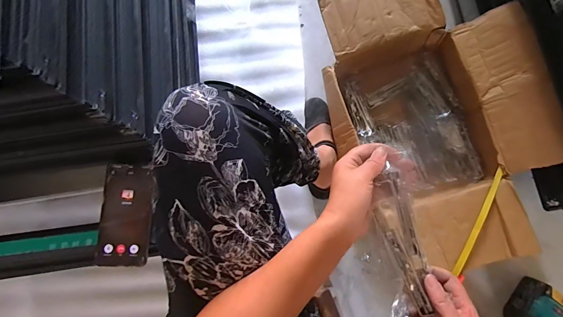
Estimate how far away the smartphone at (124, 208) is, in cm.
48.4
